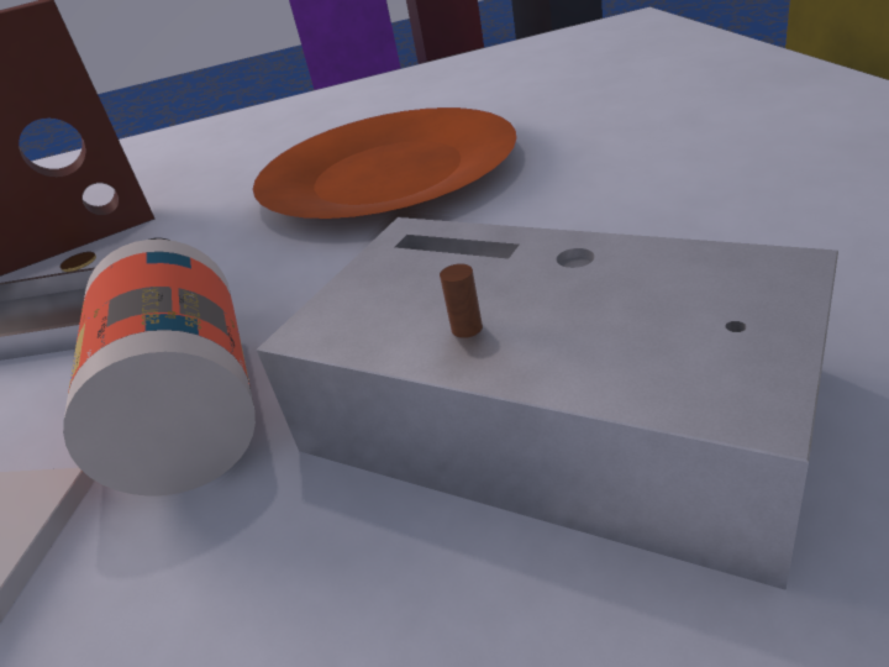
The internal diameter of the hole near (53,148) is 3.9 cm.
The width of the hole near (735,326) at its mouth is 0.6 cm.
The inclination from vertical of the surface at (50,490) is 90 degrees.
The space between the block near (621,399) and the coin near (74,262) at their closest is 25.8 cm.
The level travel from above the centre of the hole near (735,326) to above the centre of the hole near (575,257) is 6.8 cm.
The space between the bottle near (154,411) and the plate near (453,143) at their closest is 8.0 cm.
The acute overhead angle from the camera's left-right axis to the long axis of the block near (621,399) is 28 degrees.
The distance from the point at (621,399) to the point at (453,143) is 35.9 cm.
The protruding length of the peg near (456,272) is 2.2 cm.
